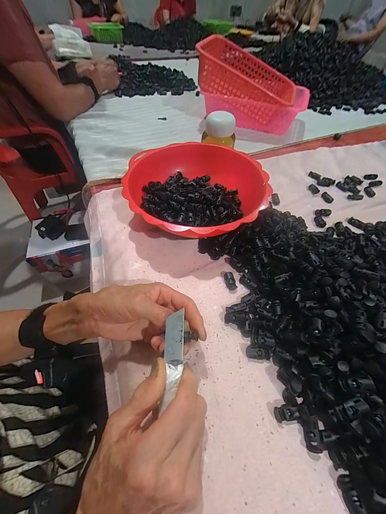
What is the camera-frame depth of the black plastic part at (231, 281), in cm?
28.8
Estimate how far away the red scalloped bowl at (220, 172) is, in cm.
35.5
